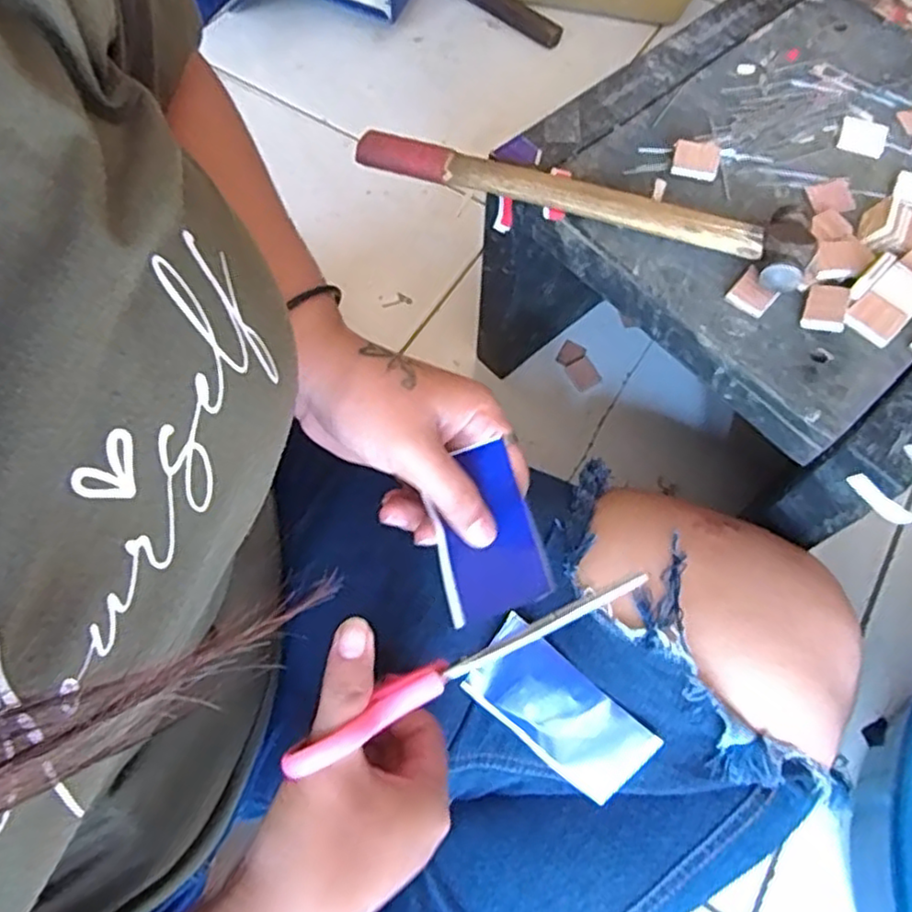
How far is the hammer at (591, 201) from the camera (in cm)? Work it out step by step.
Opposite edges: (373, 129), (810, 264)
True size parallel to the image plane ≈ 24.1 cm
Apparent size = sqrt((810 - 373)^2 + (264 - 129)^2) = 457 px
Focal length ≈ 690 px
Distance from the camera = focal length * true size / apparent size = 690 * 24.1 / 457 = 36.4 cm
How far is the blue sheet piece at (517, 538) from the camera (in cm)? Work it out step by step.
Opposite edges: (455, 453), (504, 614)
True size parallel to the image plane ≈ 7.3 cm
Apparent size = sqrt((504 - 455)^2 + (614 - 453)^2) = 168 px
Distance from the camera = focal length * true size / apparent size = 690 * 7.3 / 168 = 30.0 cm
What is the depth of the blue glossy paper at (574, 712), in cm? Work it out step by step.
Opposite edges: (492, 659), (630, 778)
True size parallel to the image plane ≈ 8.6 cm
Apparent size = sqrt((630 - 492)^2 + (778 - 659)^2) = 182 px
Distance from the camera = focal length * true size / apparent size = 690 * 8.6 / 182 = 32.6 cm
